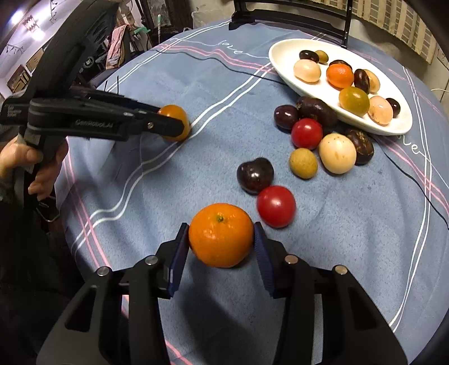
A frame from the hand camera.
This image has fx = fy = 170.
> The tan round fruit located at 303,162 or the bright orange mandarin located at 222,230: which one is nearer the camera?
bright orange mandarin
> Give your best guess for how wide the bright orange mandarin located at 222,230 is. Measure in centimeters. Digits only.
4.1
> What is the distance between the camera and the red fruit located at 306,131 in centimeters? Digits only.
14.3
